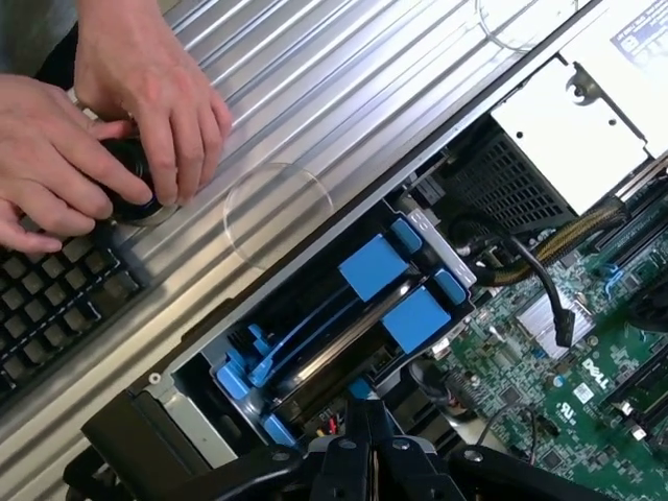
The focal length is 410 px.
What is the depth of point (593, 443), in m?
0.326
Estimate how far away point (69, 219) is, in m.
0.273
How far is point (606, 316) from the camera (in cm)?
33.2
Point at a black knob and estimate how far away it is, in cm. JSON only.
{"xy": [126, 150], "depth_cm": 30.9}
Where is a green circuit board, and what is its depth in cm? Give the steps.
Location: (595, 451)
Opposite edges: (443, 367), (637, 367)
Apparent span = 637 - 443 = 194 px
True span ~ 15.8 cm
Depth = focal length * true span / apparent span = 410 * 15.8 / 194 = 33.4 cm
